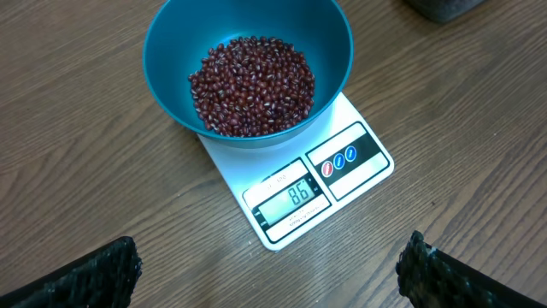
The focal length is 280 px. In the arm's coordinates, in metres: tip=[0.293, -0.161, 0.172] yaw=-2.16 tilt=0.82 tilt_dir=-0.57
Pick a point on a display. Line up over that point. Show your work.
Display: at (293, 197)
Going straight down, the gripper lands at: (276, 257)
Offset right in the image ~ 0.015 m
Offset up in the image ~ 0.053 m
Image right, in the arm's axes = (cos(yaw), sin(yaw)) = (cos(-2.16), sin(-2.16)) = (-0.556, -0.831)
Image up, in the arm's axes = (-sin(yaw), cos(yaw)) = (0.831, -0.556)
Move = offset right * image right + offset up * image up = 0.015 * (-0.556, -0.831) + 0.053 * (0.831, -0.556) = (0.036, -0.042) m
Goal = tip + move = (0.293, -0.161) + (0.036, -0.042) = (0.329, -0.203) m
Distance to move = sqrt(0.036**2 + (-0.042)**2) = 0.055 m
Lined up to begin with (within 0.02 m)? 0.055 >= 0.02, so no
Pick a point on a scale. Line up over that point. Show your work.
Scale: at (295, 180)
Going straight down, the gripper lands at: (276, 257)
Offset right in the image ~ 0.017 m
Offset up in the image ~ 0.069 m
Image right, in the arm's axes = (cos(yaw), sin(yaw)) = (cos(-2.16), sin(-2.16)) = (-0.556, -0.831)
Image up, in the arm's axes = (-sin(yaw), cos(yaw)) = (0.831, -0.556)
Move = offset right * image right + offset up * image up = 0.017 * (-0.556, -0.831) + 0.069 * (0.831, -0.556) = (0.048, -0.052) m
Goal = tip + move = (0.293, -0.161) + (0.048, -0.052) = (0.341, -0.213) m
Distance to move = sqrt(0.048**2 + (-0.052)**2) = 0.071 m
Lined up to begin with (within 0.02 m)? 0.071 >= 0.02, so no
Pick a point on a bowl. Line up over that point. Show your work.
Bowl: at (194, 25)
Going straight down, the gripper lands at: (276, 257)
Offset right in the image ~ -0.080 m
Offset up in the image ~ 0.205 m
Image right, in the arm's axes = (cos(yaw), sin(yaw)) = (cos(-2.16), sin(-2.16)) = (-0.556, -0.831)
Image up, in the arm's axes = (-sin(yaw), cos(yaw)) = (0.831, -0.556)
Move = offset right * image right + offset up * image up = -0.080 * (-0.556, -0.831) + 0.205 * (0.831, -0.556) = (0.215, -0.048) m
Goal = tip + move = (0.293, -0.161) + (0.215, -0.048) = (0.508, -0.209) m
Distance to move = sqrt(0.215**2 + (-0.048)**2) = 0.220 m
Lined up to begin with (within 0.02 m)? 0.220 >= 0.02, so no
